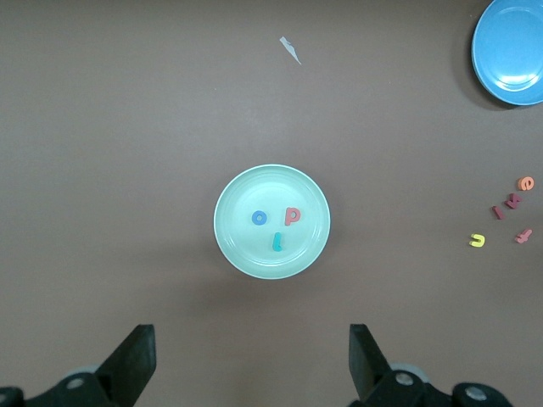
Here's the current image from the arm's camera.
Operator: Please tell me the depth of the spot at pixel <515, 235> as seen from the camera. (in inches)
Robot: about 24.6in
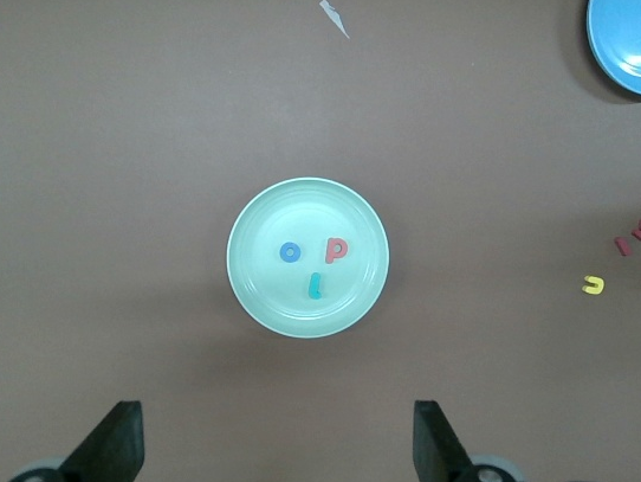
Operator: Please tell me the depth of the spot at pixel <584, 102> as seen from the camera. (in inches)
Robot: about 23.6in
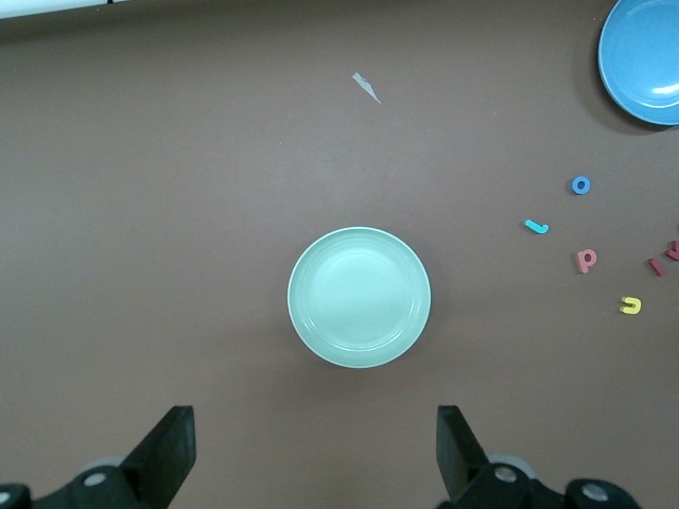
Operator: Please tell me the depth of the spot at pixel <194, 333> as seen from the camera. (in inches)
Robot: about 23.7in
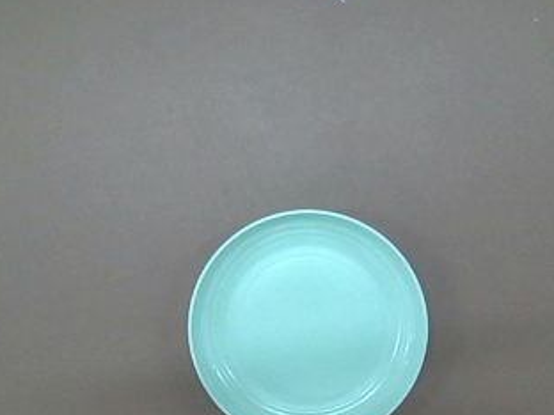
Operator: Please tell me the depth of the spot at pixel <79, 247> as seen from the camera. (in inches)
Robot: about 23.3in
